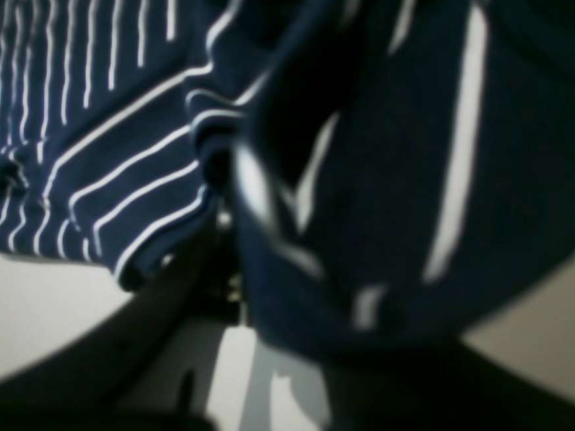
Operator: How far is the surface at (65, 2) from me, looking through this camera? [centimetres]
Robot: The surface at (65, 2) sits about 22.5 centimetres away.
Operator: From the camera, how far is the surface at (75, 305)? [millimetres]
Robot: Close to 210 millimetres.
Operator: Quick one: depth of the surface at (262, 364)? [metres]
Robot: Estimated at 0.156 metres.
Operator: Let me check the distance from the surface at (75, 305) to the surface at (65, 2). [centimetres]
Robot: About 19.2 centimetres apart.
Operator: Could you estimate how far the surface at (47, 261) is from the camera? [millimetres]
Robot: About 223 millimetres from the camera.
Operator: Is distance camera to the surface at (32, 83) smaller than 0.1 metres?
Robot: nope
